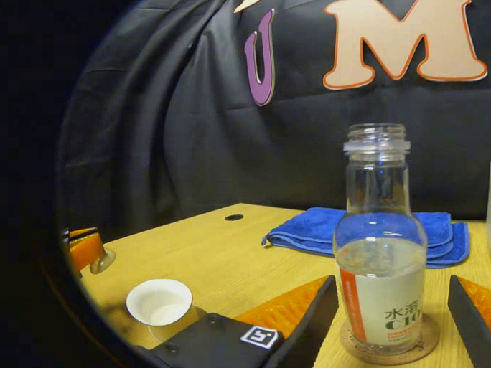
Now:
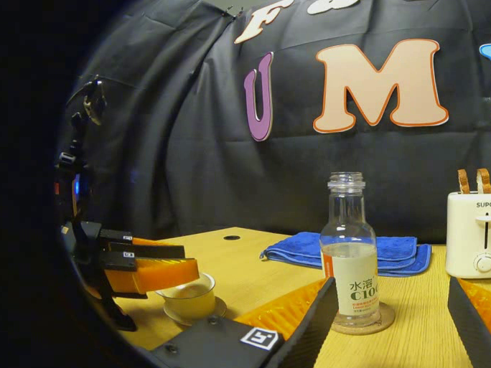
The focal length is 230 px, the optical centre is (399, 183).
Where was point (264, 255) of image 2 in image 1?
[267, 241]
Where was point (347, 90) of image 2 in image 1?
[363, 41]
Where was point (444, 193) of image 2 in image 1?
[485, 160]
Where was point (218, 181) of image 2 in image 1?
[220, 155]
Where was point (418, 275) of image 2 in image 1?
[457, 265]
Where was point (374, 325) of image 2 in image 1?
[414, 350]
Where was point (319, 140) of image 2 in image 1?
[331, 99]
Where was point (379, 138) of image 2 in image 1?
[404, 95]
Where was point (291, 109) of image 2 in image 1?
[297, 66]
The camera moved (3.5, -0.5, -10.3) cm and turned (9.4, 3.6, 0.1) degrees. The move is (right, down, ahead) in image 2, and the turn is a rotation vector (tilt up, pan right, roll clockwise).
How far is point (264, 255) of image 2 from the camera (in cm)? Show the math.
Match in image 1: (267, 241)
Lens distortion: too large to triangulate
Depth by eye ≈ 44.1 cm
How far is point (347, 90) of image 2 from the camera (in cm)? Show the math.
Match in image 1: (363, 41)
Lens distortion: too large to triangulate
Depth by eye ≈ 61.2 cm
